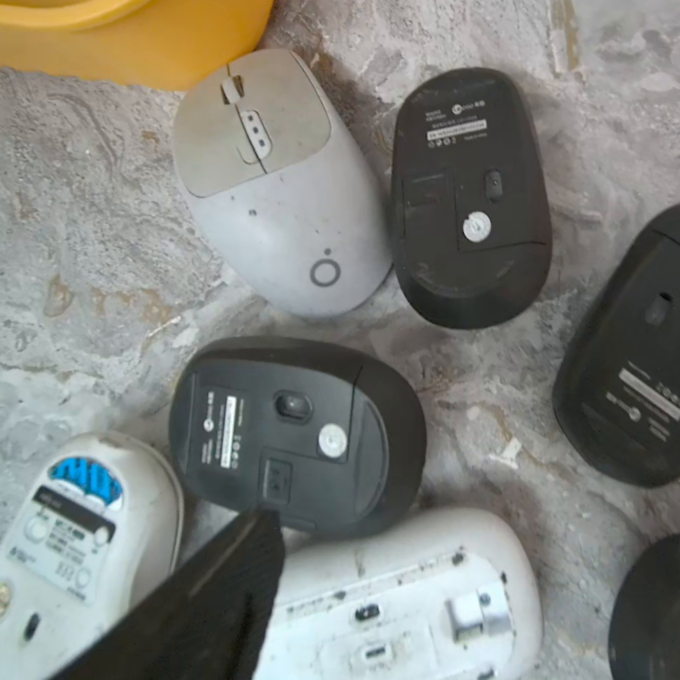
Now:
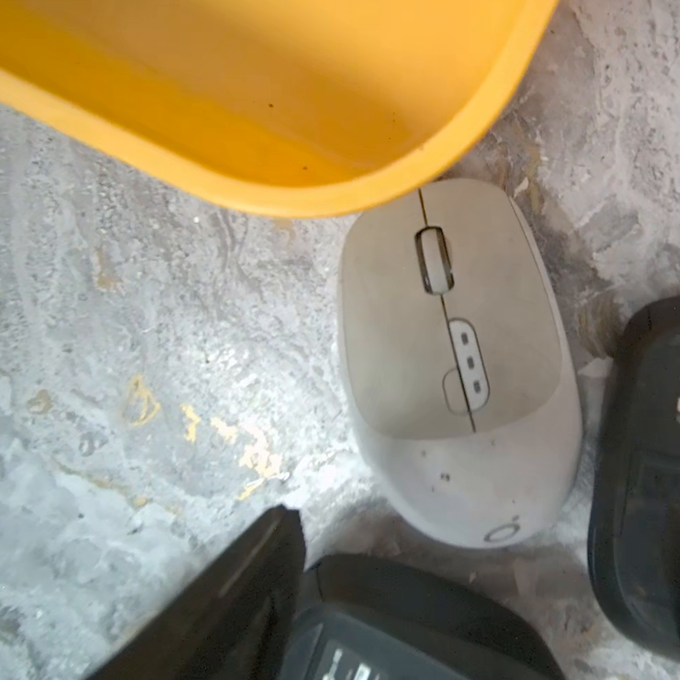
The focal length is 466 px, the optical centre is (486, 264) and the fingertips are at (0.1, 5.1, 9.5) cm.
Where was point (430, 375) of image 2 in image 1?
[228, 145]
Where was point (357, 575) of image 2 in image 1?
[227, 343]
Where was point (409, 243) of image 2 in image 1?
[216, 89]
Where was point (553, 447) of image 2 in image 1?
[338, 189]
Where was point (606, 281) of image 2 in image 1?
[389, 103]
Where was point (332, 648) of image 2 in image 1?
[206, 393]
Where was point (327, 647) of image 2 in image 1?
[203, 394]
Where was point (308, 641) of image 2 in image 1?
[188, 393]
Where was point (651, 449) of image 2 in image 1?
[415, 173]
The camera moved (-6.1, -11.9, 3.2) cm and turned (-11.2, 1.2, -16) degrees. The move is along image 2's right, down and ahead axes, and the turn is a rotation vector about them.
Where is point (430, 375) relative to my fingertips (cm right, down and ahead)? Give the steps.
Match in image 1: (228, 145)
Lens distortion: small
Without the rotation = (228, 145) rotated by (11.2, -1.2, 16) degrees = (252, -37)
Disparity in y = -37 - 375 = -412 px
Pixels from centre = -37 - 264 = -301 px
Depth = (focal length * move down - pixels from centre * move ahead) / disparity = (466 * (-11.9) - (-301) * 3.2) / (-412) = (-5545.4 - (-963.2)) / (-412) = -4582.2 / (-412) = 11.1 cm
Right of the camera = (x - centre x) * depth / focal length = (430 - 486) * 11.1 / 466 = -1.3 cm
Down from the camera = (y - centre y) * depth / focal length = (375 - 264) * 11.1 / 466 = 2.6 cm
From the fingertips = (right, down, depth) - fingertips = (-1.3, 2.6, 11.1) - (0.1, 5.1, 9.5) = (-1.4, -2.5, 1.6) cm
Would the fingertips close on that exact spot? no
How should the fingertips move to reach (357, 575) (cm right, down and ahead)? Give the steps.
Match in image 1: (227, 343)
Lens distortion: small
Without the rotation = (227, 343) rotated by (11.2, -1.2, 16) degrees = (215, 176)
Disparity in y = 176 - 575 = -399 px
Pixels from centre = 176 - 264 = -88 px
Depth = (focal length * move down - pixels from centre * move ahead) / disparity = (466 * (-11.9) - (-88) * 3.2) / (-399) = (-5545.4 - (-281.6)) / (-399) = -5263.8 / (-399) = 13.2 cm
Right of the camera ≈ -3.6 cm
Down from the camera ≈ 8.2 cm
From the fingertips = (right, down, depth) - fingertips = (-3.6, 8.2, 13.2) - (0.1, 5.1, 9.5) = (-3.7, 3.1, 3.7) cm
Would the fingertips close on that exact spot? no
